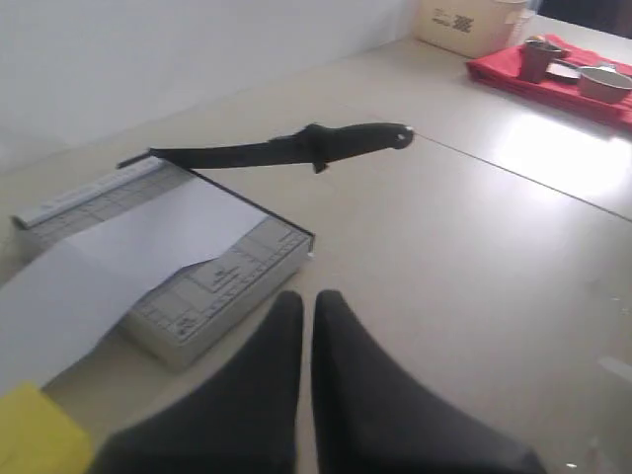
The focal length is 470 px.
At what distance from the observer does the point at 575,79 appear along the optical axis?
1103 mm

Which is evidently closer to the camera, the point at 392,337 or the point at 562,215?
the point at 392,337

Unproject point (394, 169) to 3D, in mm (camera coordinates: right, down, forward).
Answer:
(126, -68, 700)

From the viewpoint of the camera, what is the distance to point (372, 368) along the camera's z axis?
79 millimetres

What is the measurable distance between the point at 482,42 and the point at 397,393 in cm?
129.3

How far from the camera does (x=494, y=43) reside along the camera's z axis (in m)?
1.189

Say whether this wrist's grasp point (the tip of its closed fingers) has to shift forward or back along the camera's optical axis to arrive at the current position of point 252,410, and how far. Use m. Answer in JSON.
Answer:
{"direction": "back", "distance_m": 0.057}

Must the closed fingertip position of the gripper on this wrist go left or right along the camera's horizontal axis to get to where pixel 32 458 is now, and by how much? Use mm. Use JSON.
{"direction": "left", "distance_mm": 148}

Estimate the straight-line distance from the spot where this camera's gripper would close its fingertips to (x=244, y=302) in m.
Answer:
0.307

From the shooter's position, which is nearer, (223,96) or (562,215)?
(562,215)

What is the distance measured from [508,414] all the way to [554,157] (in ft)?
1.771

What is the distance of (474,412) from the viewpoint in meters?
0.394

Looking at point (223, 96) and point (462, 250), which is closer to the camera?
point (462, 250)

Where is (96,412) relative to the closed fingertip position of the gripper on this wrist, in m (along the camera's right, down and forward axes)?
(-0.155, 0.115, 0.229)

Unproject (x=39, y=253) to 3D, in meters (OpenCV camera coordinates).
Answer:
(-0.244, 0.034, 0.434)

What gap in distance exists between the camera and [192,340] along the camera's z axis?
368 millimetres

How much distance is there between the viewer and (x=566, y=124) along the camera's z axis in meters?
0.924

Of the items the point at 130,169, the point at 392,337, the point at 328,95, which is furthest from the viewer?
the point at 328,95

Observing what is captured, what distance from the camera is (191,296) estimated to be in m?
0.400

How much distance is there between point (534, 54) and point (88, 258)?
40.58 inches

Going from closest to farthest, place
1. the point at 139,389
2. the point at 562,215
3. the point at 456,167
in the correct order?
the point at 139,389
the point at 562,215
the point at 456,167

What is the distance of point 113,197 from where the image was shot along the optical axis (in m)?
0.497

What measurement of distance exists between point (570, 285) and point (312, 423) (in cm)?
34.9

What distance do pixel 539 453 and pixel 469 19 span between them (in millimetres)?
1090

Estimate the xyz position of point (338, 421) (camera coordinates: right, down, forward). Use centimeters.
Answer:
(0.4, 3.2, 7.4)

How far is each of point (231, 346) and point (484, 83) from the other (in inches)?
35.14

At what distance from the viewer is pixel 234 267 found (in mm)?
436
